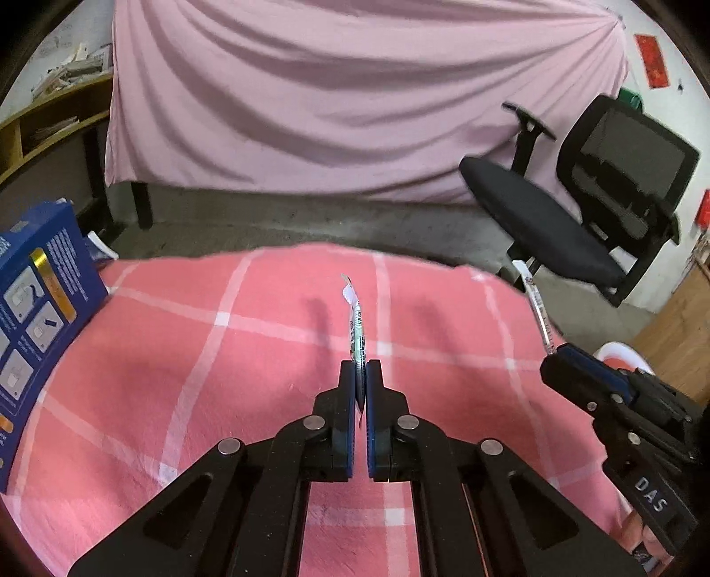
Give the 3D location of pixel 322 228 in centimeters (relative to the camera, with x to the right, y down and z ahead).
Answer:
(-13.6, -28.6, 107.0)

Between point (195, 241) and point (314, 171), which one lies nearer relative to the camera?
point (314, 171)

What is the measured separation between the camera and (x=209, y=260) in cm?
19.1

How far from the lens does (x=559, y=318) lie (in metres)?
1.077

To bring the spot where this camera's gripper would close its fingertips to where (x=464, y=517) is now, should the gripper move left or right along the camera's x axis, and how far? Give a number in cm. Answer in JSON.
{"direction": "right", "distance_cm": 2.4}

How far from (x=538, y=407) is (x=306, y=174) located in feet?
2.809

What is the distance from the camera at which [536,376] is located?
176 mm

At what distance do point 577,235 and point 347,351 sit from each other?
0.582 meters

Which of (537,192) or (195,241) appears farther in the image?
(195,241)

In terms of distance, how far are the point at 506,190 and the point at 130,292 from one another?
0.664 meters

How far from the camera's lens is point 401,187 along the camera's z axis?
0.851 m

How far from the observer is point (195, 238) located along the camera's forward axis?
0.944 metres

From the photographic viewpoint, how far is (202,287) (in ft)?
0.556

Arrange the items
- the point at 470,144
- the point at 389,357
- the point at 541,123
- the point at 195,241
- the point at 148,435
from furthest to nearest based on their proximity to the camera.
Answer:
the point at 195,241 → the point at 470,144 → the point at 541,123 → the point at 389,357 → the point at 148,435

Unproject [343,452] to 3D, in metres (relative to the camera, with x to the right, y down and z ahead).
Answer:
(-0.004, 0.045, 0.071)

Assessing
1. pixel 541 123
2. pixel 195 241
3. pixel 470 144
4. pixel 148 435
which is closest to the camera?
pixel 148 435

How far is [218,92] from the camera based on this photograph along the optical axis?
22.00 inches

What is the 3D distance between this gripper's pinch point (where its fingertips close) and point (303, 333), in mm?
48

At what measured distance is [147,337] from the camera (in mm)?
129

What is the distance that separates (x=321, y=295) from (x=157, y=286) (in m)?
0.124

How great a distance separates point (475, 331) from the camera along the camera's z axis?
19.7 cm

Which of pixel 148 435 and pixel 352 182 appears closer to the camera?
pixel 148 435

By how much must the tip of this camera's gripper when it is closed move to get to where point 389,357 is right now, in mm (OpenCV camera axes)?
(21, 1, 36)

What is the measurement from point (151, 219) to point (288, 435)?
1.285 meters

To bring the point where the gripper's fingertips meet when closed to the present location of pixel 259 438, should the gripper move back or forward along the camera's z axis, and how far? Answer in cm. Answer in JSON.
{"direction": "back", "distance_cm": 1.9}

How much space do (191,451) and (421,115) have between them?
36.20 inches

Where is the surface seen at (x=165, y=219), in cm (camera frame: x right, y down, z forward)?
(-84.4, -35.1, 94.8)
